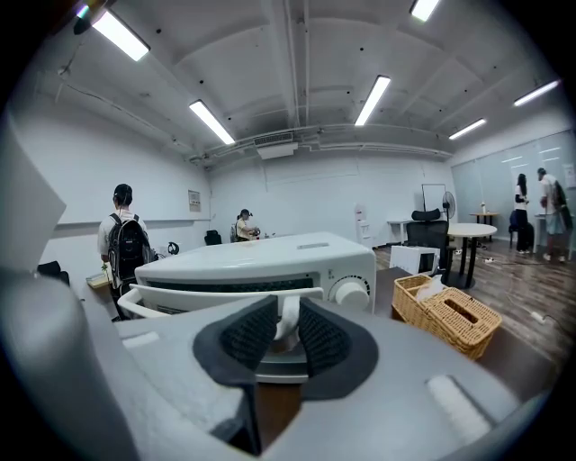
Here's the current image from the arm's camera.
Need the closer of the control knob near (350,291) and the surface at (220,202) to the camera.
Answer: control knob near (350,291)
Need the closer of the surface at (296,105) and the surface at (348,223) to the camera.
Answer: surface at (296,105)
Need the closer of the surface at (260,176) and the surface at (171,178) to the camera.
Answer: surface at (171,178)
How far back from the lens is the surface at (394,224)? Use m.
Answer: 3.31
